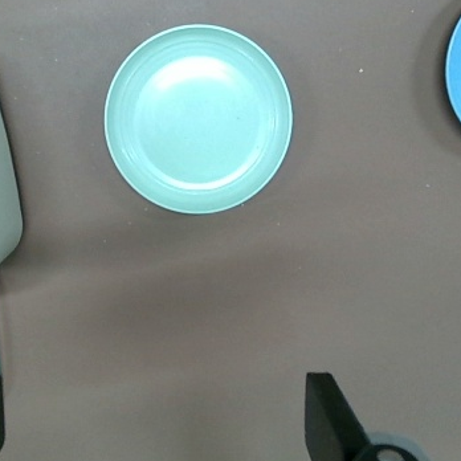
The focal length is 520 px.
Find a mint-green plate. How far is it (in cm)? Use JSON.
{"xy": [198, 107], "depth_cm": 55.7}
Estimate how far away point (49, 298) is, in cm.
59.5
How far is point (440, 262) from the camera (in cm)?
60.3
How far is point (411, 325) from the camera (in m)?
0.616
